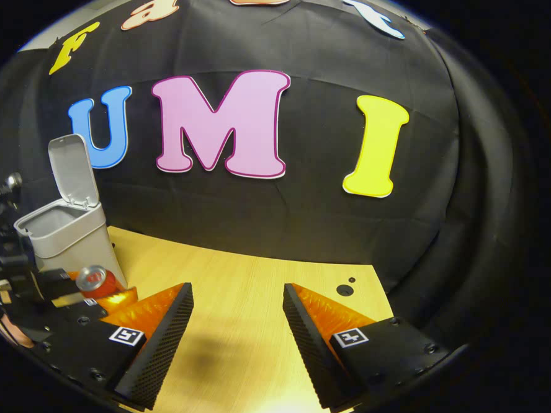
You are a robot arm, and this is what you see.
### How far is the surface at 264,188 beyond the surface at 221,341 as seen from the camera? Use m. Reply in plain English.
Something like 0.172 m.

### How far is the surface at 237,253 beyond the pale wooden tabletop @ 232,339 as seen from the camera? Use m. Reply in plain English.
Something like 0.299 m.

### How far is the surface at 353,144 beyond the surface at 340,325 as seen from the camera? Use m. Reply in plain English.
Something like 0.344 m.

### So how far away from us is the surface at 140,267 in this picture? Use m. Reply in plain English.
Maybe 0.498 m.

